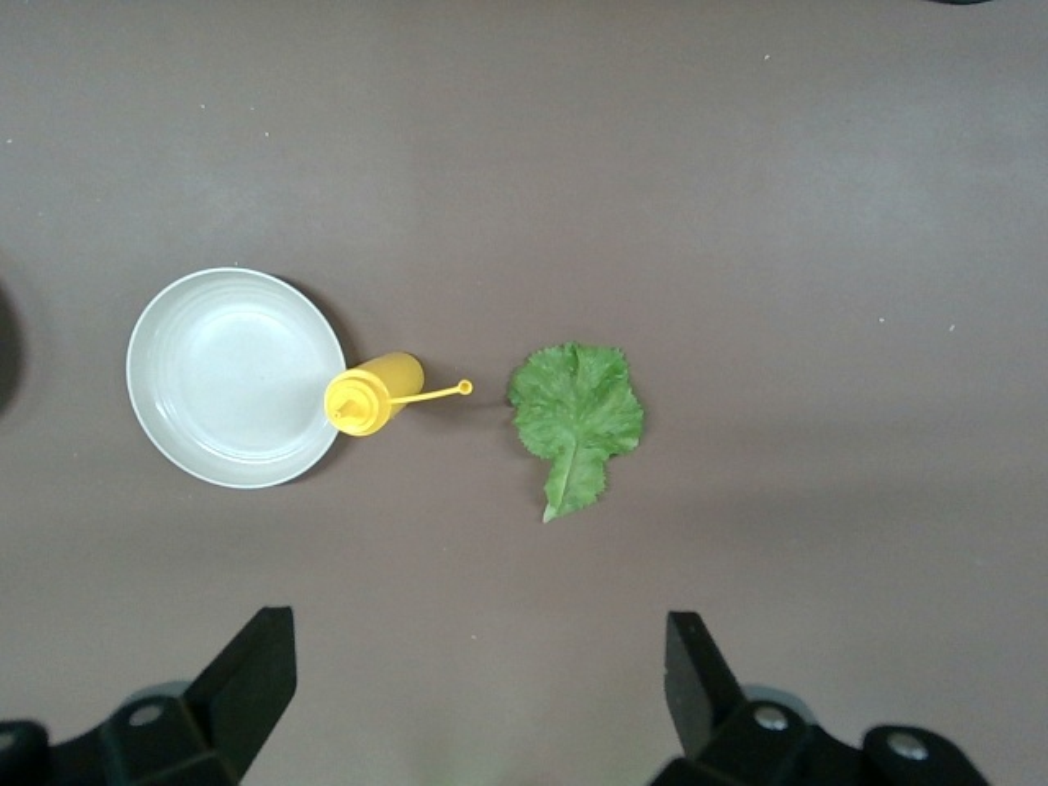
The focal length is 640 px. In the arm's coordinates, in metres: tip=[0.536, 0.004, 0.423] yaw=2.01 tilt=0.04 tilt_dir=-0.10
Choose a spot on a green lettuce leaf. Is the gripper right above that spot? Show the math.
Green lettuce leaf: at (580, 416)
Spot straight below the gripper: (520, 393)
Offset right in the picture ≈ 0.053 m
Offset up in the picture ≈ -0.021 m
Picture right, in the arm's axes = (cos(yaw), sin(yaw)) = (cos(2.01), sin(2.01)) = (-0.425, 0.905)
Picture up, in the arm's axes = (-sin(yaw), cos(yaw)) = (-0.905, -0.425)
Move = offset right * picture right + offset up * picture up = 0.053 * (-0.425, 0.905) + (-0.021) * (-0.905, -0.425) = (-0.004, 0.057) m
New position = tip + move = (0.536, 0.004) + (-0.004, 0.057) = (0.532, 0.061) m
Length of the move = sqrt((-0.004)^2 + 0.057^2) = 0.057 m
Lined up (within 0.02 m)? 0.057 >= 0.02, so no
